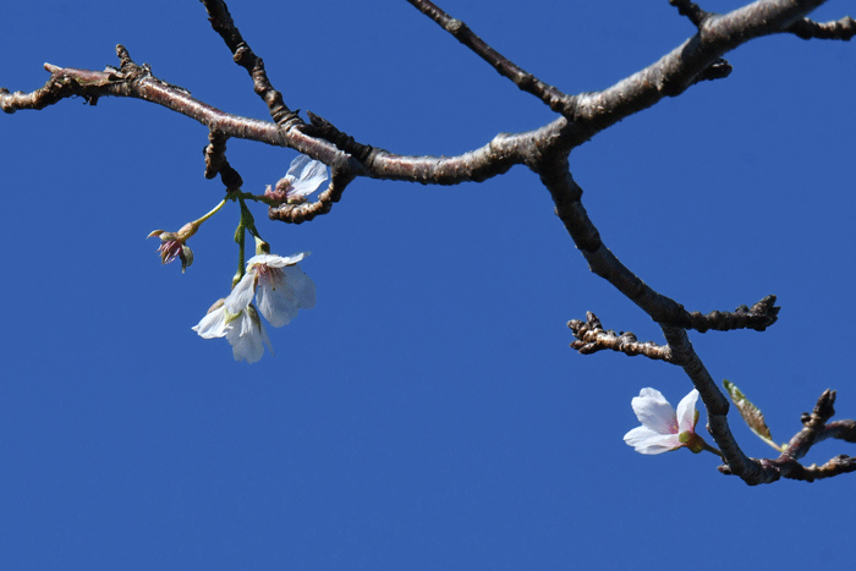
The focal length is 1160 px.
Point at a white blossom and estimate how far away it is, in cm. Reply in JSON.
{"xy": [663, 423], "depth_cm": 46.8}
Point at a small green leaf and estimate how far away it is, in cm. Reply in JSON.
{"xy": [750, 413], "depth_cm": 44.5}
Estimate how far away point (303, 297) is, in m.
0.45
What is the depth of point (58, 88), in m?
0.45
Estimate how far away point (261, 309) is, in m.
0.45
